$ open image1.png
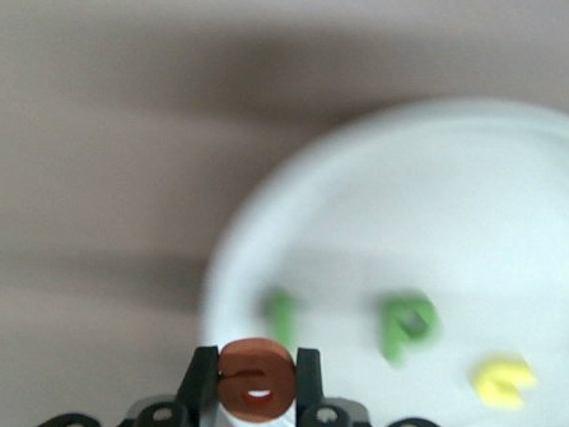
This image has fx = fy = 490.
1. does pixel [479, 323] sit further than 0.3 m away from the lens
No
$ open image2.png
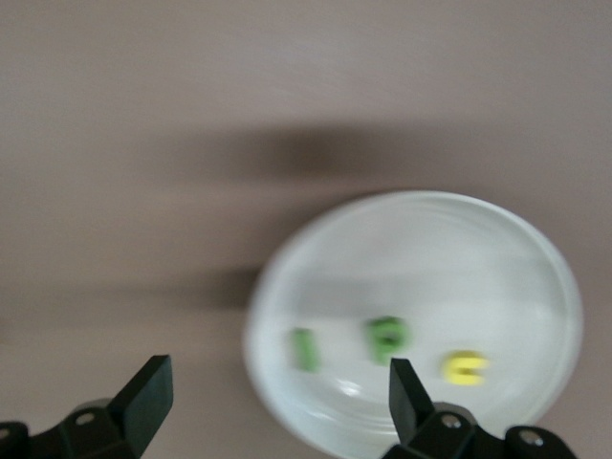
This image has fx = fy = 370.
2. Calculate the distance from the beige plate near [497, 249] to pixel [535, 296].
0.040 m
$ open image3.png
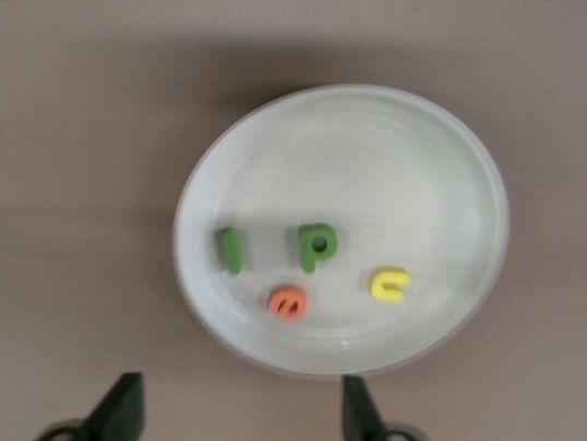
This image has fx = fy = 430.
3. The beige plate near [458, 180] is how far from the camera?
0.260 m
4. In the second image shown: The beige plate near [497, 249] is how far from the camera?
0.222 m
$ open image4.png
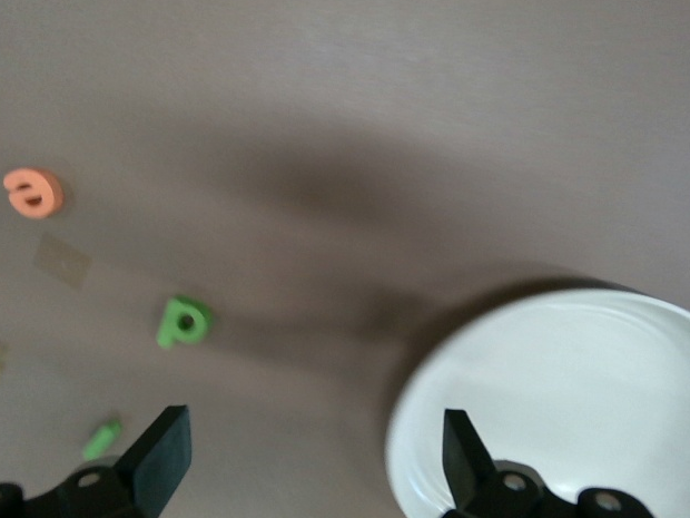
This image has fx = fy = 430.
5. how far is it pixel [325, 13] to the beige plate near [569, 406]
0.250 m
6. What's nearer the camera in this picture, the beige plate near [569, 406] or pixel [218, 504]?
The beige plate near [569, 406]
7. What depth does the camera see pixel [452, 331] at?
0.244 m
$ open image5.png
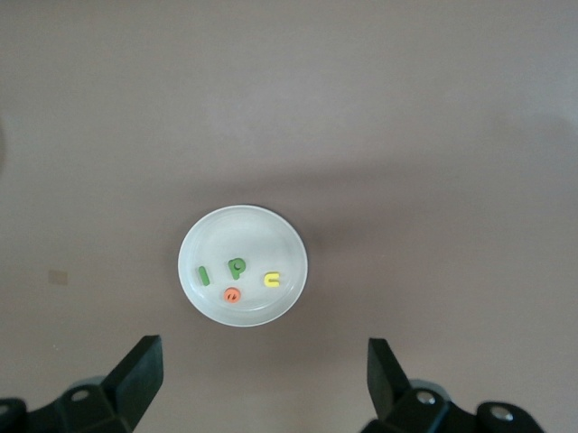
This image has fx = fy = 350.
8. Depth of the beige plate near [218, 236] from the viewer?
0.548 m
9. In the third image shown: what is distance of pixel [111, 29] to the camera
0.230 m
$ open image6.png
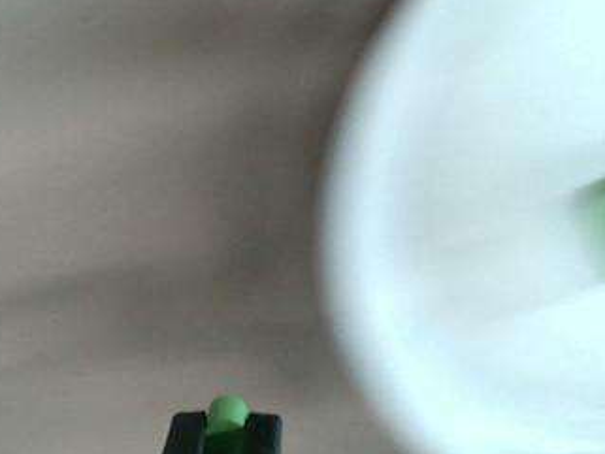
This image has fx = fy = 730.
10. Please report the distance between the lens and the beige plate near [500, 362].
0.222 m
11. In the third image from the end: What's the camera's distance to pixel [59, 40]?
0.210 m
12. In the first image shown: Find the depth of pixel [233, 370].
0.145 m
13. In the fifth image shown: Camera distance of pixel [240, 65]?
0.499 m
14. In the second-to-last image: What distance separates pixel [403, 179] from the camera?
0.540 m
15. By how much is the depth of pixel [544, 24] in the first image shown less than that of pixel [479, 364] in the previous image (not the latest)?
0.435 m
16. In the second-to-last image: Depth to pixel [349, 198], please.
0.545 m
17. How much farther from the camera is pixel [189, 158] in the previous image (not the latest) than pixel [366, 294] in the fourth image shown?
0.285 m
